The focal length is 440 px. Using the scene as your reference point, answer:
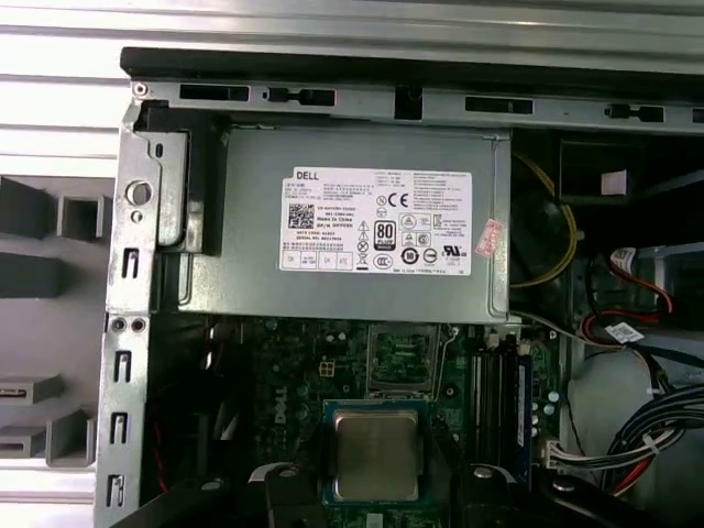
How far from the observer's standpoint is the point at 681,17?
0.352 metres

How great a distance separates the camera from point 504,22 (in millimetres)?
349

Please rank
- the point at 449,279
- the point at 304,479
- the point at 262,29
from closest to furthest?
the point at 304,479, the point at 449,279, the point at 262,29

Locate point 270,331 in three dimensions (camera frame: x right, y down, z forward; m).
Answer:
(-0.060, 0.045, 0.316)

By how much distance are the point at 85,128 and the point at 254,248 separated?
0.839 feet

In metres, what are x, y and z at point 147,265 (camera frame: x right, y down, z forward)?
(-0.076, -0.001, 0.161)

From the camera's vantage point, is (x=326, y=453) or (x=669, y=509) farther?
(x=669, y=509)

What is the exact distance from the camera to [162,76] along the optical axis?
0.550ft

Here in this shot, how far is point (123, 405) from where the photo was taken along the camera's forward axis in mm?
157

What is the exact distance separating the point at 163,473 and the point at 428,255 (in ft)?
0.438

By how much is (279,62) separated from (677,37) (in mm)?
364

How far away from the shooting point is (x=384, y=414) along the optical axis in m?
0.155

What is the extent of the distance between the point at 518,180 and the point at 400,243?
199 millimetres

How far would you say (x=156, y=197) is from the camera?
6.42 inches

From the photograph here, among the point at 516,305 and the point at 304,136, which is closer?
the point at 304,136

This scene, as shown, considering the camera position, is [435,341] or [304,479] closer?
[304,479]

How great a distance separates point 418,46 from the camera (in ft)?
1.137

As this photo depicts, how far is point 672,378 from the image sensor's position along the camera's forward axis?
11.06 inches

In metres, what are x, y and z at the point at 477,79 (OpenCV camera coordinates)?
(0.049, -0.074, 0.169)

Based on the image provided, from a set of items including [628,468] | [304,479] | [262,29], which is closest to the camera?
[304,479]

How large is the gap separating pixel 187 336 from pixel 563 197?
0.198 metres

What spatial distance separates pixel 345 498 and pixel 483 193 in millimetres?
129

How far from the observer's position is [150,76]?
16.8cm
